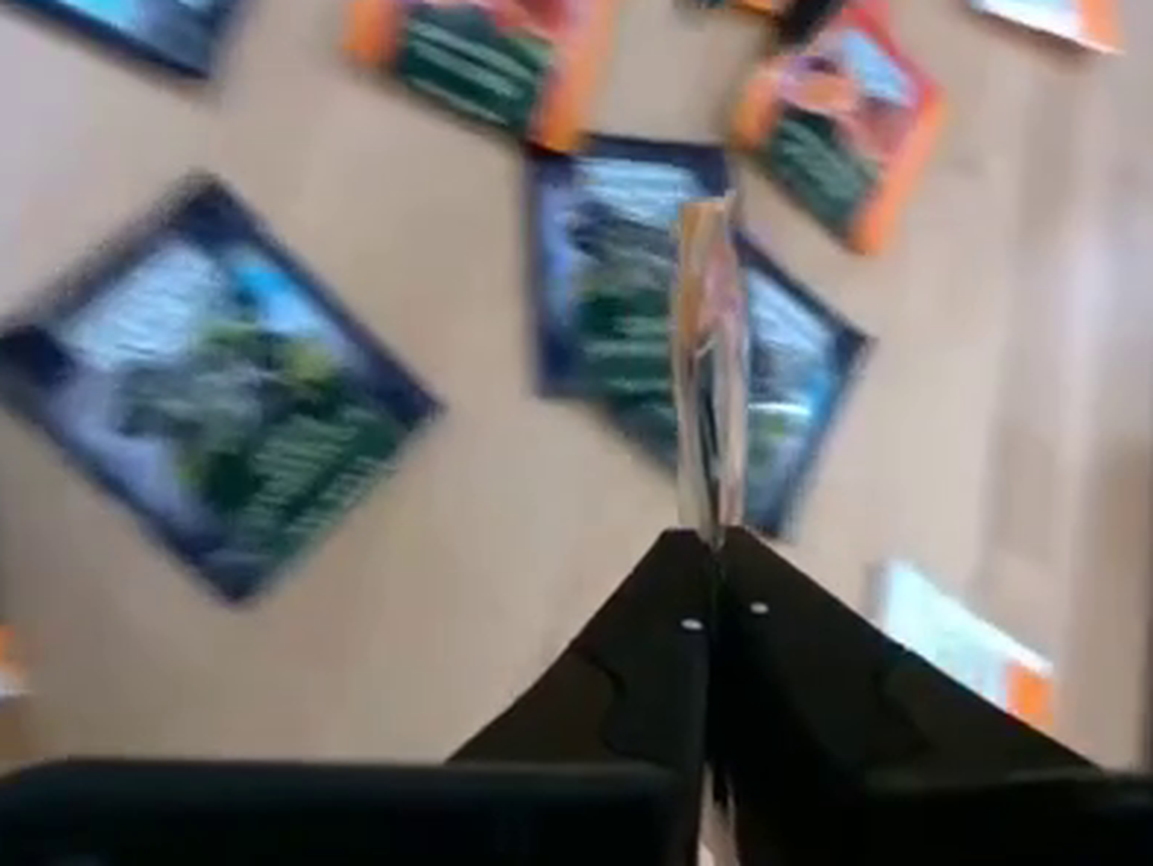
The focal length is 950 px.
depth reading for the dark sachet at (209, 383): 21 centimeters.
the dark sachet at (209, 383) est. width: 8 centimeters.
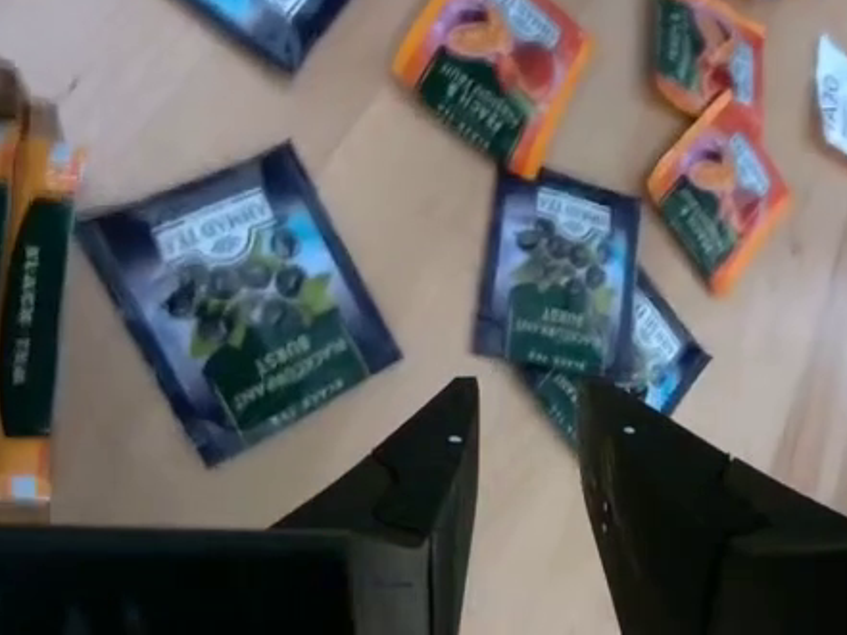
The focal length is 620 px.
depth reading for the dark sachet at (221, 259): 18 centimeters.
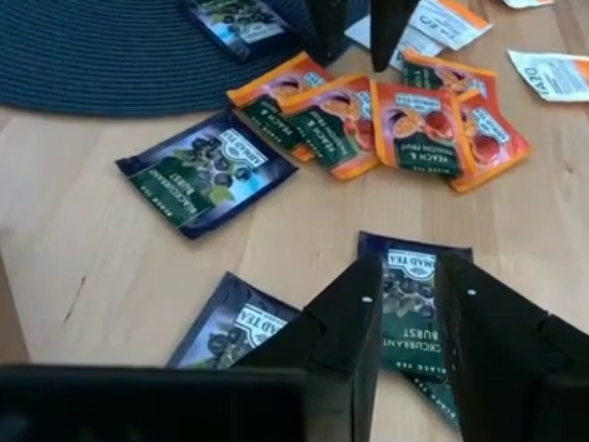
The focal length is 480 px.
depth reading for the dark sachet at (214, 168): 27 centimeters.
